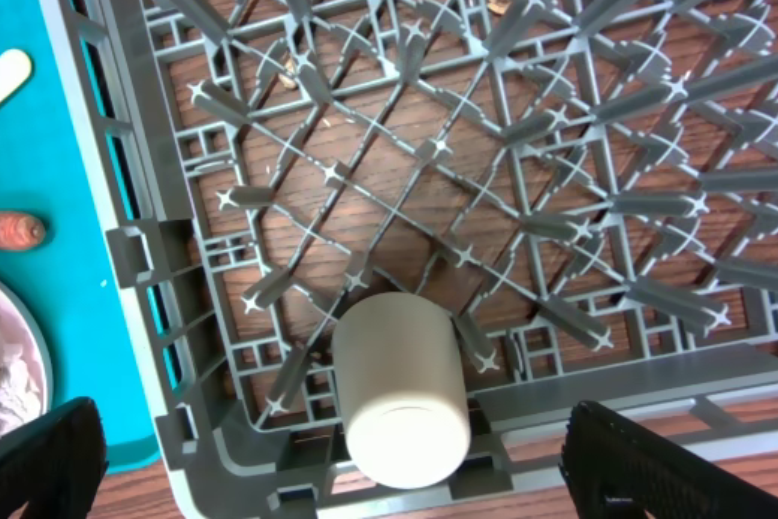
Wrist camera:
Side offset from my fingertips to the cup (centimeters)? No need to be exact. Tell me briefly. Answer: 3cm right, roughly.
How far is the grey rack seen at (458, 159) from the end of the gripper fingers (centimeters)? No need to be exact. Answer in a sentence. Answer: I estimate 24cm.
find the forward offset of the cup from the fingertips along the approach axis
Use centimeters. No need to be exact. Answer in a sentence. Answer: The cup is 10cm ahead.
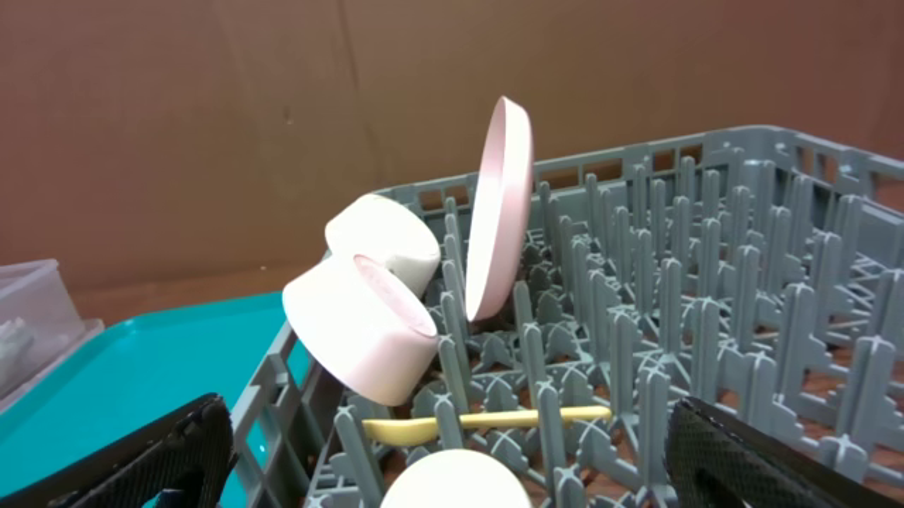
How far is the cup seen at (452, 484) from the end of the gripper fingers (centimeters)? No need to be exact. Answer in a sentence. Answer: I estimate 9cm.
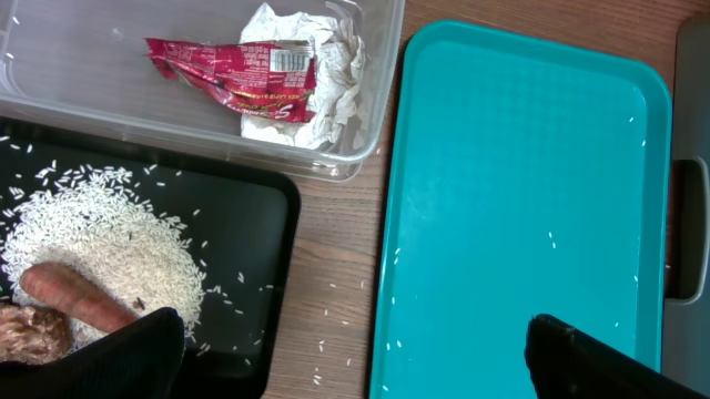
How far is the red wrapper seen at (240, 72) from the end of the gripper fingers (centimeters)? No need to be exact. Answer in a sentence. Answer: I estimate 24cm.
